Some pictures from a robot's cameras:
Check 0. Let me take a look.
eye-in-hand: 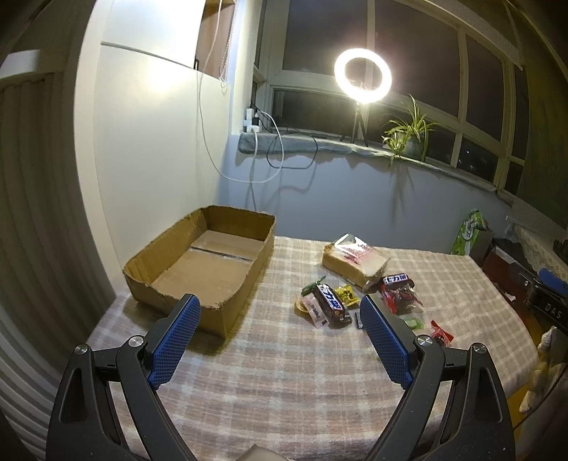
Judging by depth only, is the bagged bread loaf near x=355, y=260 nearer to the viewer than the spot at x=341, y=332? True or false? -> false
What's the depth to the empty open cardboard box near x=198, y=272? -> 35.0 cm
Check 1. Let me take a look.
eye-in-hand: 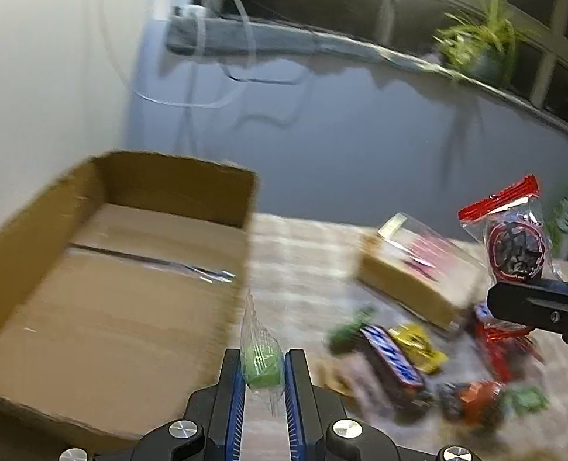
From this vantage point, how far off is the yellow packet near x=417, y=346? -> 25.3 cm
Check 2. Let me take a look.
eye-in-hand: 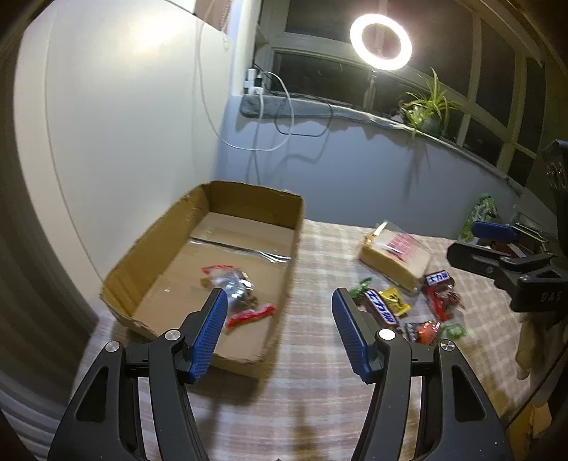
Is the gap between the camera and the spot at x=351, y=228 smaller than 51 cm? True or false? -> true
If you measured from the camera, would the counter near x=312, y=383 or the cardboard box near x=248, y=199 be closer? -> the counter
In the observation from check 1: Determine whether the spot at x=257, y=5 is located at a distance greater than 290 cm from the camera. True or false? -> false
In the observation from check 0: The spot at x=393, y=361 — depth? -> 6.6 cm
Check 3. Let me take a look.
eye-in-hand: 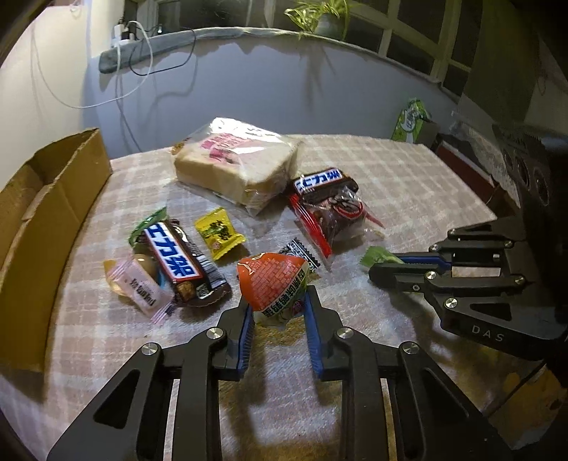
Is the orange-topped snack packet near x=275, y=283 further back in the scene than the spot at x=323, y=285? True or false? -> false
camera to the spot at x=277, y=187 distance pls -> 18.0 cm
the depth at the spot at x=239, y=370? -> 6.6 cm
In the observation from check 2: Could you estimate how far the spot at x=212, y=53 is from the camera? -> 37.6 cm
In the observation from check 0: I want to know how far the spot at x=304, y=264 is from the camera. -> 40.5 cm
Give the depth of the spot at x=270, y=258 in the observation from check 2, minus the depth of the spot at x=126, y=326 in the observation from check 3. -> 18.9 cm
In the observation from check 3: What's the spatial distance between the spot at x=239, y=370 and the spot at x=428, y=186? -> 33.5 cm
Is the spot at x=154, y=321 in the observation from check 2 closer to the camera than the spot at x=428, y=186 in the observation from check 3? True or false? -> true
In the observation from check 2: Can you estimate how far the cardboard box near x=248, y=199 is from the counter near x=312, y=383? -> 28.1 cm
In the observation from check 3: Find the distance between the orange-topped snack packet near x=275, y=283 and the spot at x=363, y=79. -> 82.1 cm
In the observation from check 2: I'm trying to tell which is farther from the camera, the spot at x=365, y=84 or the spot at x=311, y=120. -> the spot at x=365, y=84
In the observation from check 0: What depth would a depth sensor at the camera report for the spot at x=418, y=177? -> 75.9 cm
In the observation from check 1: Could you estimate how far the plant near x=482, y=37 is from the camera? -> 64.1 cm
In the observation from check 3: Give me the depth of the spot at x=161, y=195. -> 19.0 cm
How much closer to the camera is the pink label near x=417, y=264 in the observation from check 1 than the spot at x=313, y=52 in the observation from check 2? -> 70.6 cm
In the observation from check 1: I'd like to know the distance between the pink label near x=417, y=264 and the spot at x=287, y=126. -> 52.0 cm
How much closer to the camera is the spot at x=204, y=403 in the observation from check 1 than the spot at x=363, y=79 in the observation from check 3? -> 50.5 cm
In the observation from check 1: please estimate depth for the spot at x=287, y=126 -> 74.1 cm
